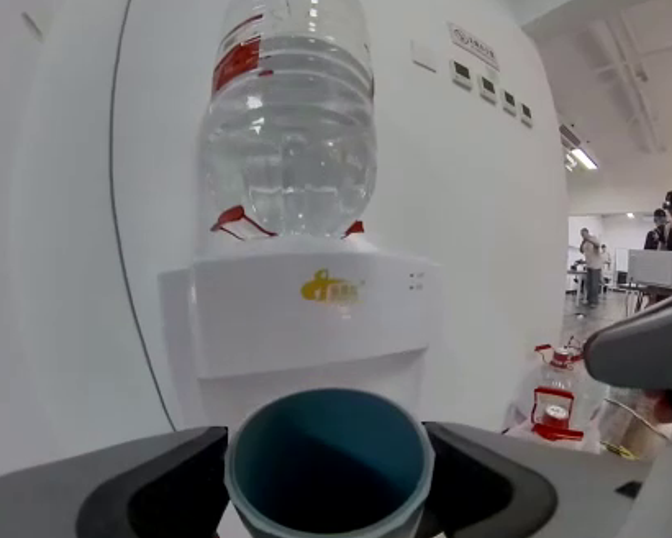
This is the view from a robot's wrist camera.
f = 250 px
larger camera distance point <526, 279> or point <312, 445>	point <526, 279>
point <297, 305> compared to point <426, 282>, nearer	point <297, 305>
closer one (point <312, 401>, point <161, 135>)	point <312, 401>
straight-line distance point <197, 179> to point <526, 279> (inches)	44.3
camera-to-point <197, 179> distance (inches)	16.8
